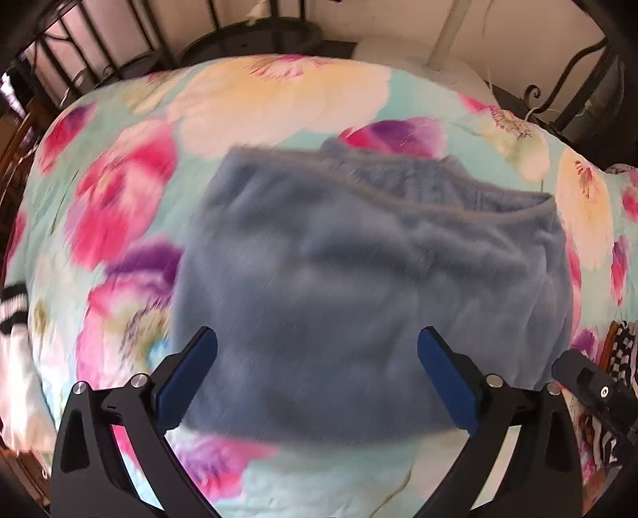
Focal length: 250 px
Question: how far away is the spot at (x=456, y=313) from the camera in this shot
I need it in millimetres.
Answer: 159mm

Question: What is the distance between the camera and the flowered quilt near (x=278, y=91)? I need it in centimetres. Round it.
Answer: 23cm

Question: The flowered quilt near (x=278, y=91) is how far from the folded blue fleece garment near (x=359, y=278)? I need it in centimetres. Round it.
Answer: 22cm

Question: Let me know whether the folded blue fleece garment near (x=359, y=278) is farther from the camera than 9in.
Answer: no

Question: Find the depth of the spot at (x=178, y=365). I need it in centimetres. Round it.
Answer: 8cm

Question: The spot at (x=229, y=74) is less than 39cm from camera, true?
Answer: yes

